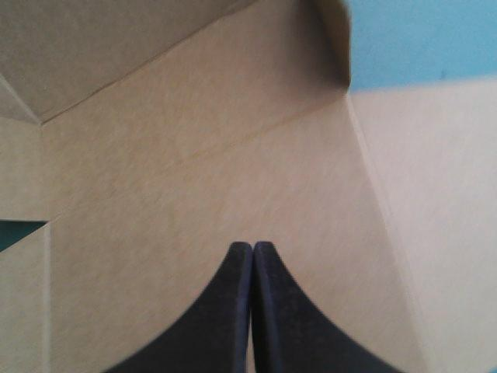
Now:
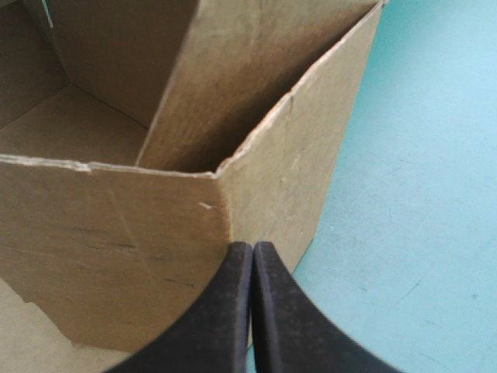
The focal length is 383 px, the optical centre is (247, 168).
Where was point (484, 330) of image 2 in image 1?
[428, 117]
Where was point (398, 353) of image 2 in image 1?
[371, 148]
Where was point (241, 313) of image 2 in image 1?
on the gripper
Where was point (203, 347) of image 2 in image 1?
on the gripper
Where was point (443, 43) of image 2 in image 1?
out of view
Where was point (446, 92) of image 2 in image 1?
out of view
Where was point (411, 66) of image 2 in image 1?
out of view
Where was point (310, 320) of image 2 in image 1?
on the gripper
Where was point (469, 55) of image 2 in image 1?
out of view
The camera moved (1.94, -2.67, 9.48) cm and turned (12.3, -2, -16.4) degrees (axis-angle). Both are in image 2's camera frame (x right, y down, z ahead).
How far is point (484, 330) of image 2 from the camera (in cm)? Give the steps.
In image 1: (428, 117)
Lens distortion: small
With the camera's turn undone = (428, 117) rotated by (-12.3, 2, 16.4) degrees = (442, 255)
Shift in y = 255 - 330 = -75 px
Pixels from centre = 255 - 168 = 87 px
Depth = (focal length * move down - pixels from centre * move ahead) / shift = (383 * (-2.67) - 87 * 9.48) / (-75) = (-1022.61 - 824.76) / (-75) = -1847.37 / (-75) = 24.6 cm
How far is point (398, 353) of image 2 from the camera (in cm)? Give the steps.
In image 1: (371, 148)
Lens distortion: small
With the camera's turn undone = (371, 148) rotated by (-12.3, 2, 16.4) degrees = (377, 269)
Shift in y = 269 - 353 = -84 px
Pixels from centre = 269 - 168 = 101 px
Depth = (focal length * move down - pixels from centre * move ahead) / shift = (383 * (-2.67) - 101 * 9.48) / (-84) = (-1022.61 - 957.48) / (-84) = -1980.09 / (-84) = 23.6 cm
